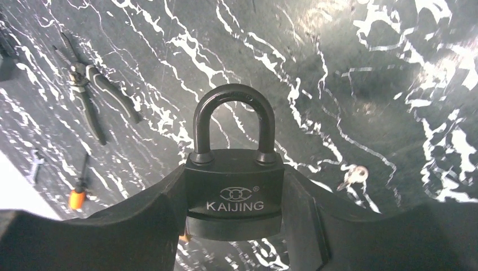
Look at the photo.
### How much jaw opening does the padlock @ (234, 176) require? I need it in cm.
5.3 centimetres

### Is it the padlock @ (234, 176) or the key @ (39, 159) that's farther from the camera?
the key

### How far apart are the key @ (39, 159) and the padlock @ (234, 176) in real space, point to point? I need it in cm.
65.5 centimetres

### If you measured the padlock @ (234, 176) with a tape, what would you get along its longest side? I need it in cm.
8.7 centimetres

